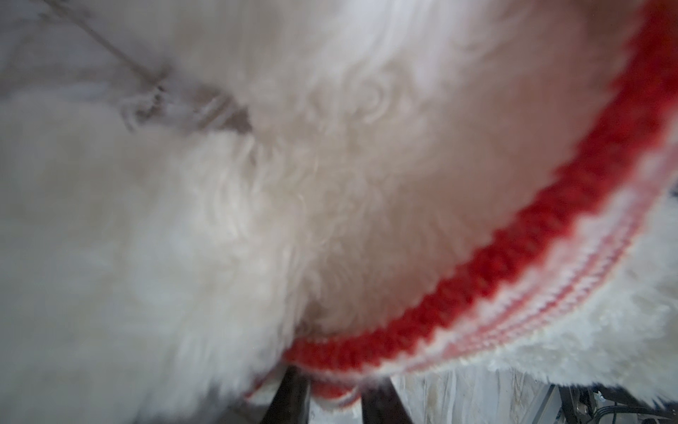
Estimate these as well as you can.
1. Compare the point at (x=506, y=393) with the point at (x=565, y=396): which one is closer to the camera?
(A) the point at (x=565, y=396) (B) the point at (x=506, y=393)
(B)
2. Need to know the nearer one: the point at (x=479, y=402) or the point at (x=426, y=388).
(A) the point at (x=426, y=388) (B) the point at (x=479, y=402)
(A)
3. How far into the scene is the point at (x=100, y=20), counting from the camera?
(A) 47 mm (B) 76 mm (C) 29 mm
(B)
4. what is distance of the point at (x=99, y=76) to the camera
(A) 41 mm (B) 141 mm (C) 76 mm (D) 262 mm
(C)
